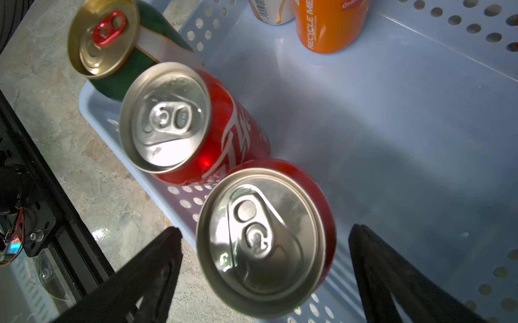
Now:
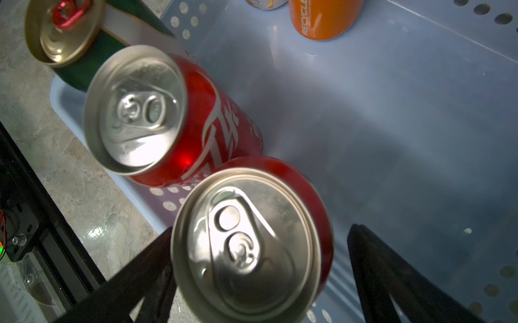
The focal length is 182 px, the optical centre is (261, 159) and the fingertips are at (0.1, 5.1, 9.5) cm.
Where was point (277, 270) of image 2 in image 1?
[288, 256]
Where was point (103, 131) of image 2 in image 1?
[134, 135]
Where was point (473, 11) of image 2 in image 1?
[466, 30]
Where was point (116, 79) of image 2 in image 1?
[147, 90]
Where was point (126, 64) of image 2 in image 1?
[156, 77]
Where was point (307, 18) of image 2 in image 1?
[313, 34]
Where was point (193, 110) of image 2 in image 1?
[216, 118]
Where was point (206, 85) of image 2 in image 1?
[225, 96]
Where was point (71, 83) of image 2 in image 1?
[104, 92]
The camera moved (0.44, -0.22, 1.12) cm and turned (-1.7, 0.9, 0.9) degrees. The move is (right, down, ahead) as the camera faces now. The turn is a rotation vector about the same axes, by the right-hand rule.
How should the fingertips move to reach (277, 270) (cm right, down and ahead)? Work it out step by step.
Same point in image 1: (288, 256)
Lens distortion: small
Corrected for the turn = (288, 256) rotated by (1.7, -0.9, -0.9) degrees = (286, 249)
Parallax in y = 249 - 270 = -21 px
Pixels from centre = 249 - 159 = 90 px
Depth = (focal length * move down - pixels from centre * move ahead) / parallax = (182 * (-0.22) - 90 * 1.12) / (-21) = (-40.04 - 100.8) / (-21) = -140.84 / (-21) = 6.7 cm
Right of the camera: about 0.6 cm
Down from the camera: about 3.8 cm
From the fingertips = (right, down, depth) - fingertips = (0.6, 3.8, 6.7) - (0.1, 5.1, 9.5) = (0.5, -1.3, -2.8) cm
Between the fingers? no
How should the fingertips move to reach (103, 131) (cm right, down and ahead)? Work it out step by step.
Same point in image 1: (134, 135)
Lens distortion: small
Corrected for the turn = (134, 135) rotated by (1.7, -0.9, -0.9) degrees = (129, 131)
Parallax in x = 129 - 103 = 26 px
Pixels from centre = 129 - 261 = -132 px
Depth = (focal length * move right - pixels from centre * move ahead) / parallax = (182 * 0.44 - (-132) * 1.12) / 26 = (80.08 - (-147.84)) / 26 = 227.92 / 26 = 8.8 cm
Right of the camera = (x - centre x) * depth / focal length = (103 - 261) * 8.8 / 182 = -7.6 cm
Down from the camera = (y - centre y) * depth / focal length = (131 - 159) * 8.8 / 182 = -1.4 cm
From the fingertips = (right, down, depth) - fingertips = (-7.6, -1.4, 8.8) - (0.1, 5.1, 9.5) = (-7.7, -6.5, -0.7) cm
Between the fingers? no
